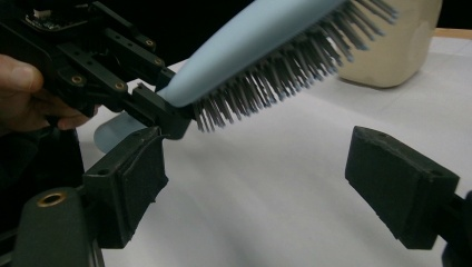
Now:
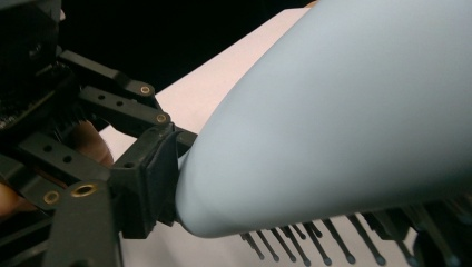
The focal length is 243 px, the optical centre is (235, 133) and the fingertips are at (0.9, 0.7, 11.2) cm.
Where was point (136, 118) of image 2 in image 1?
[140, 56]
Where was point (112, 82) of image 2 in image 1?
[127, 30]
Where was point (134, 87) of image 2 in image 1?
[141, 38]
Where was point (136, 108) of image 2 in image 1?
[141, 50]
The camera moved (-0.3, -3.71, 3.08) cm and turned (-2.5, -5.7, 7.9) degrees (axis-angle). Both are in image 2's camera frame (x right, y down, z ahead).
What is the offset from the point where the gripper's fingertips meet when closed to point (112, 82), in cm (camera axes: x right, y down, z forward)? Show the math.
Same point in image 1: (127, 30)
Lens distortion: small
Corrected for the turn = (127, 30) rotated by (2.5, 5.7, -7.9) degrees = (140, 36)
Disparity in y = 36 − 82 = -46 px
Pixels from centre = 36 − 133 = -97 px
Depth = (focal length × move down − pixels from centre × move ahead) / disparity = (243 × (-3.71) − (-97) × 3.08) / (-46) = (-901.53 − (-298.76)) / (-46) = -602.77 / (-46) = 13.1 cm
Right of the camera = (x − centre x) × depth / focal length = (112 − 235) × 13.1 / 243 = -6.6 cm
Down from the camera = (y − centre y) × depth / focal length = (82 − 133) × 13.1 / 243 = -2.7 cm
From the fingertips = (right, down, depth) − fingertips = (-6.6, -2.7, 13.1) − (0.9, 0.7, 11.2) = (-7.5, -3.4, 1.9) cm
Between the fingers? no
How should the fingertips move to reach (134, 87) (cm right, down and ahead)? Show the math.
Same point in image 1: (141, 38)
Lens distortion: small
Corrected for the turn = (141, 38) rotated by (2.5, 5.7, -7.9) degrees = (154, 41)
Disparity in y = 41 − 87 = -46 px
Pixels from centre = 41 − 133 = -92 px
Depth = (focal length × move down − pixels from centre × move ahead) / disparity = (243 × (-3.71) − (-92) × 3.08) / (-46) = (-901.53 − (-283.36)) / (-46) = -618.17 / (-46) = 13.4 cm
Right of the camera = (x − centre x) × depth / focal length = (134 − 235) × 13.4 / 243 = -5.6 cm
Down from the camera = (y − centre y) × depth / focal length = (87 − 133) × 13.4 / 243 = -2.5 cm
From the fingertips = (right, down, depth) − fingertips = (-5.6, -2.5, 13.4) − (0.9, 0.7, 11.2) = (-6.5, -3.2, 2.2) cm
Between the fingers? no
